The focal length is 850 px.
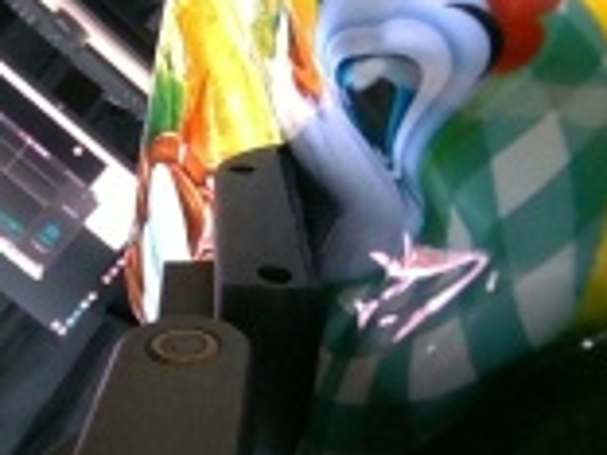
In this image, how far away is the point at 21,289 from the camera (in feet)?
5.55

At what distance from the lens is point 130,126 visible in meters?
1.75

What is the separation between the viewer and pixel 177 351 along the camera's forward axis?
7.6 cm

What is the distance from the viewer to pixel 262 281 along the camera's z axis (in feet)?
0.29

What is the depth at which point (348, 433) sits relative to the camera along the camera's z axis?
0.268 ft

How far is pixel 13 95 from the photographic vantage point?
1.64 m

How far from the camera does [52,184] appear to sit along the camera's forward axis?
5.485 feet

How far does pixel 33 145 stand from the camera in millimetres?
1659
